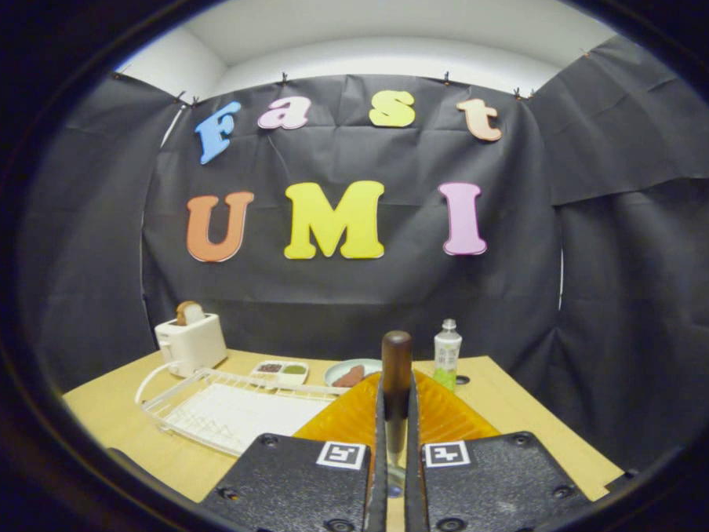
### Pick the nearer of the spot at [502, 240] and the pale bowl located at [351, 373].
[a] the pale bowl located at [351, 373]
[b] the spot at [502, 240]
[a]

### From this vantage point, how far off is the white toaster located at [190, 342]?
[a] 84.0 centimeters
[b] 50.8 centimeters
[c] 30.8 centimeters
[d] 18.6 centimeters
[b]

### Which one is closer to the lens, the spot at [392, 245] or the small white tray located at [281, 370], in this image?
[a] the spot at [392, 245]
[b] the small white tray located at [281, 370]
[b]

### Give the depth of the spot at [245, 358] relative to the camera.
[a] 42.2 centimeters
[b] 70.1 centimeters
[b]

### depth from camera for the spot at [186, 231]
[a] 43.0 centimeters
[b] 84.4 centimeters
[b]

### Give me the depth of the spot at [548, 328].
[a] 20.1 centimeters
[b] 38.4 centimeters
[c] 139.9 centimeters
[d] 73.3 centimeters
[d]

